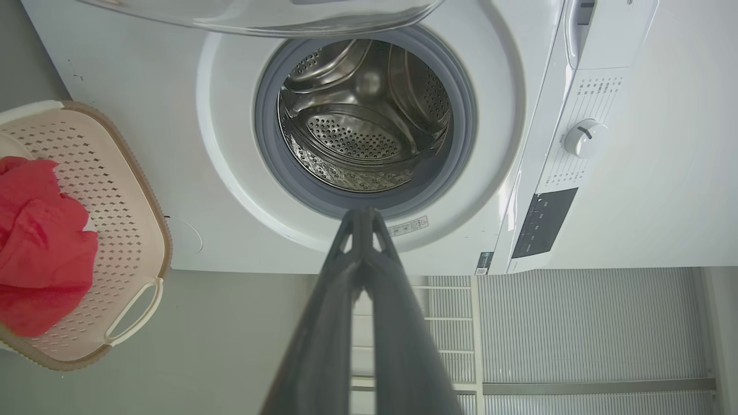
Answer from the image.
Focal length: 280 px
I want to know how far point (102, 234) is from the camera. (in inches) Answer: The camera is 18.1 inches from point (102, 234).
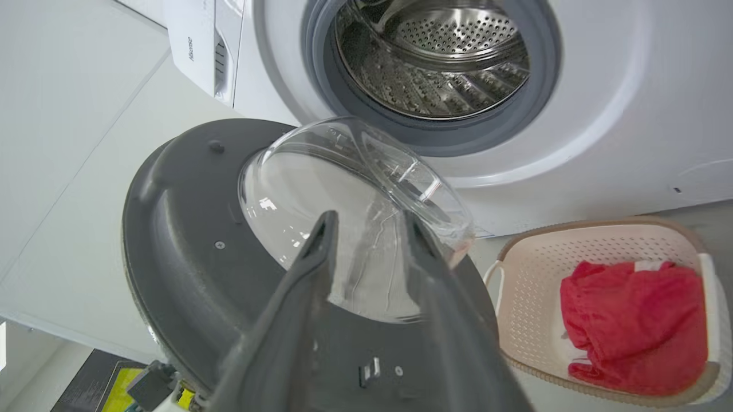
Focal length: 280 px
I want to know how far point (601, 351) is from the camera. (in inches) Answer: The camera is 16.0 inches from point (601, 351).
